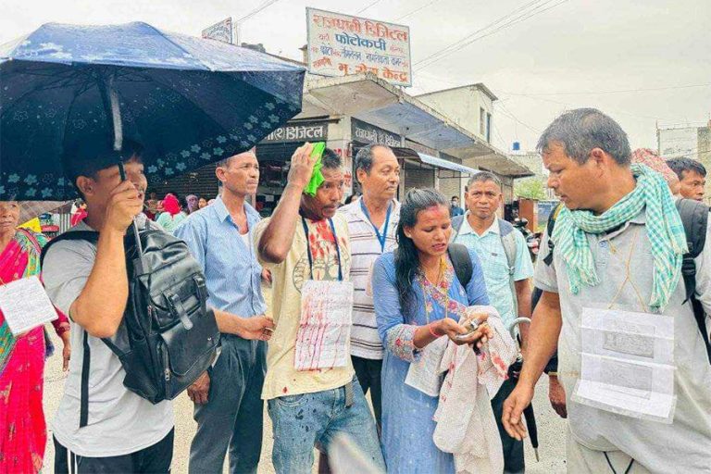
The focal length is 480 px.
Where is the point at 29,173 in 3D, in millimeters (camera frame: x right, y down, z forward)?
(-1186, -230, 1734)

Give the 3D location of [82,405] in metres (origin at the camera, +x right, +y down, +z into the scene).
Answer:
(-0.85, 0.52, 1.49)

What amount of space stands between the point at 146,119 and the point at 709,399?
2235 mm

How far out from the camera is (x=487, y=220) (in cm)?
341

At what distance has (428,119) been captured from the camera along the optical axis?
12094mm

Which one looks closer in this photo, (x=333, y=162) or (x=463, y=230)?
(x=333, y=162)

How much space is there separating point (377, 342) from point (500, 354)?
0.76 m

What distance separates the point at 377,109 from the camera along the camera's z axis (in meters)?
10.4

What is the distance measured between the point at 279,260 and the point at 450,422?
0.94 meters

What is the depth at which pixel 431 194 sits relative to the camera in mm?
2227

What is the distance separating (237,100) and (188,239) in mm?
826

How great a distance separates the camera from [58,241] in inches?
60.1

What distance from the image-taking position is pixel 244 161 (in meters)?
2.81

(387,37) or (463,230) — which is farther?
(387,37)

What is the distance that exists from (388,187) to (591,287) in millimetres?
1384

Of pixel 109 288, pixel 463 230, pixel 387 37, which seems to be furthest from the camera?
pixel 387 37

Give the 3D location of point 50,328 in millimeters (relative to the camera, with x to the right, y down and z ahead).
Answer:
(-3927, 1174, 6145)

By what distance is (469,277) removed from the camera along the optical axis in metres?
2.18

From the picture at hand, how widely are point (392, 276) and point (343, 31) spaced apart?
41.6 ft

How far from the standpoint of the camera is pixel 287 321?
2.02 metres

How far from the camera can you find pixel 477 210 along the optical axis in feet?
11.2

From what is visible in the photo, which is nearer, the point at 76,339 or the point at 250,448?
the point at 76,339

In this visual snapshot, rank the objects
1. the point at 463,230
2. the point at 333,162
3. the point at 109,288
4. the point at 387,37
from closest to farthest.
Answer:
the point at 109,288
the point at 333,162
the point at 463,230
the point at 387,37
